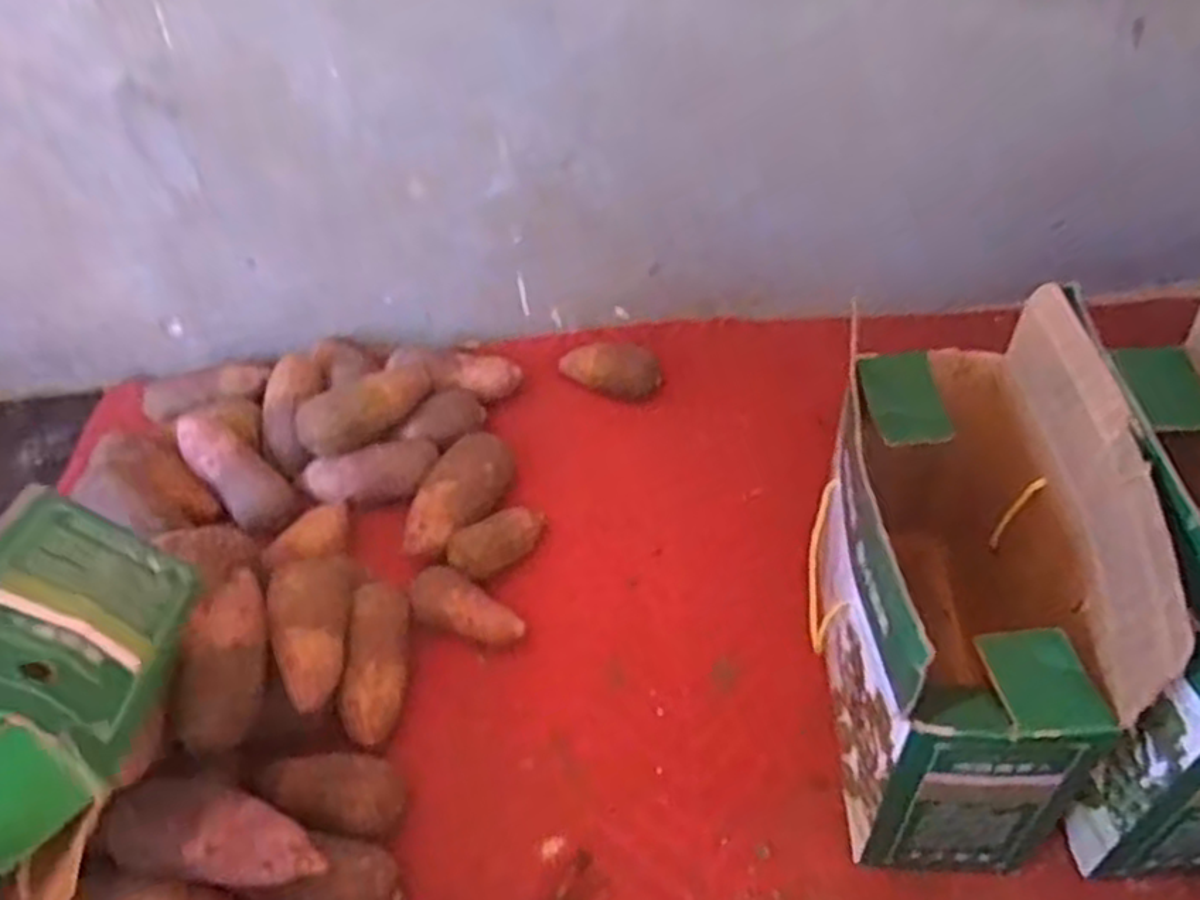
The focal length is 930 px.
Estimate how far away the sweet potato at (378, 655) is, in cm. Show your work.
Opposite edges: (390, 583), (363, 747)
Actual size ≈ 16.2 cm
Size in pixels = sqrt((390 - 363)^2 + (747 - 583)^2) = 166 px
Depth = focal length * actual size / size in pixels = 930 * 16.2 / 166 = 90.8 cm
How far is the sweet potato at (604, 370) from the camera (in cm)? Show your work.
Opposite edges: (559, 359), (662, 379)
Actual size ≈ 13.4 cm
Size in pixels = sqrt((662 - 559)^2 + (379 - 359)^2) = 105 px
Depth = focal length * actual size / size in pixels = 930 * 13.4 / 105 = 118.7 cm
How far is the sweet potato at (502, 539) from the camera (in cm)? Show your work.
Opposite edges: (452, 567), (542, 514)
Actual size ≈ 11.3 cm
Size in pixels = sqrt((542 - 452)^2 + (567 - 514)^2) = 104 px
Depth = focal length * actual size / size in pixels = 930 * 11.3 / 104 = 101.0 cm
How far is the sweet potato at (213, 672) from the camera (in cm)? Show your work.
Opposite edges: (238, 568), (210, 752)
Actual size ≈ 16.9 cm
Size in pixels = sqrt((238 - 210)^2 + (752 - 568)^2) = 186 px
Depth = focal length * actual size / size in pixels = 930 * 16.9 / 186 = 84.5 cm
